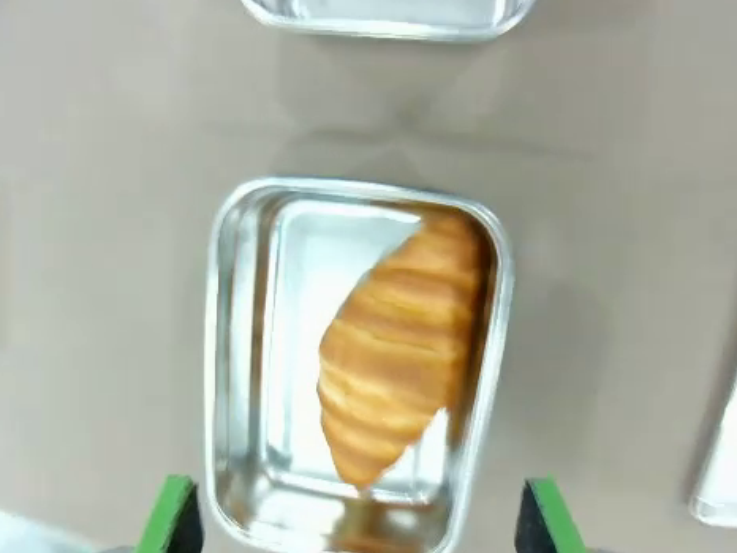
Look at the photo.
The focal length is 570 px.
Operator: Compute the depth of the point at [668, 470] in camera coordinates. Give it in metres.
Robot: Around 0.290 metres.
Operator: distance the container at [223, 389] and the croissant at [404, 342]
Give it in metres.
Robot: Around 0.090 metres.
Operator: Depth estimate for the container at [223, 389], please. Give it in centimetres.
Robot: Around 26.5 centimetres.
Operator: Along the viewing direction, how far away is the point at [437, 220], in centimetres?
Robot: Around 26.3 centimetres.
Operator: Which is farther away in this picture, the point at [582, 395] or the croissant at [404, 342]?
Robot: The point at [582, 395].
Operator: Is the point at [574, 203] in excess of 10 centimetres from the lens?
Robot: Yep.
